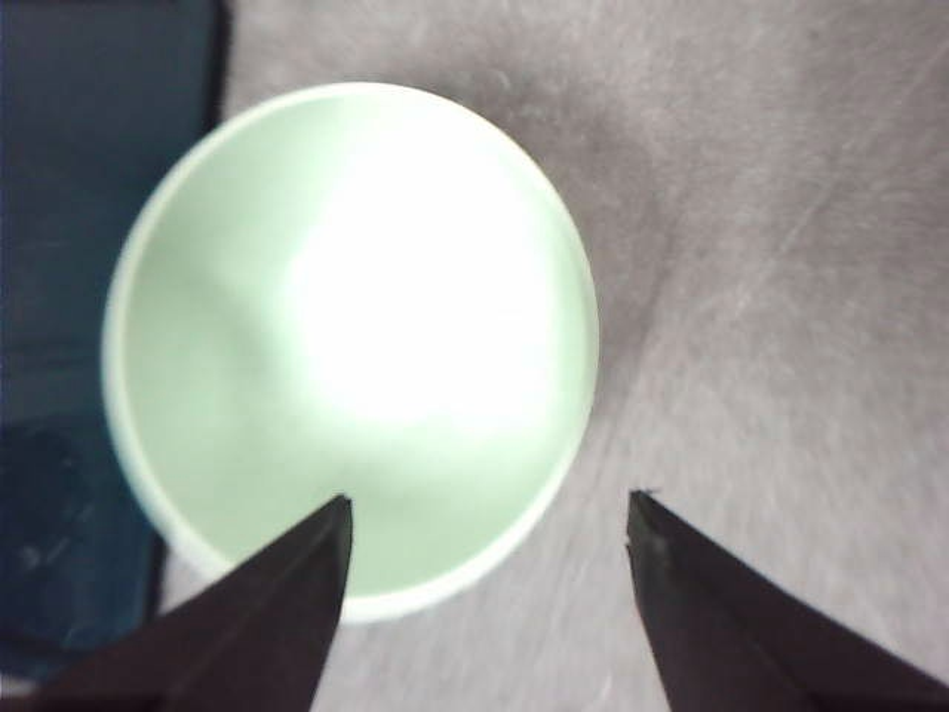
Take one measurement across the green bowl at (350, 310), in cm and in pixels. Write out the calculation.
Real size ≈ 13.9 cm
Edge pixels: (116, 268), (586, 421)
Size in pixels = sqrt((586 - 116)^2 + (421 - 268)^2) = 494 px
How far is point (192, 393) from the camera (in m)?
0.212
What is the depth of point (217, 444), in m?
0.213
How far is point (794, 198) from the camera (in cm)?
20.4
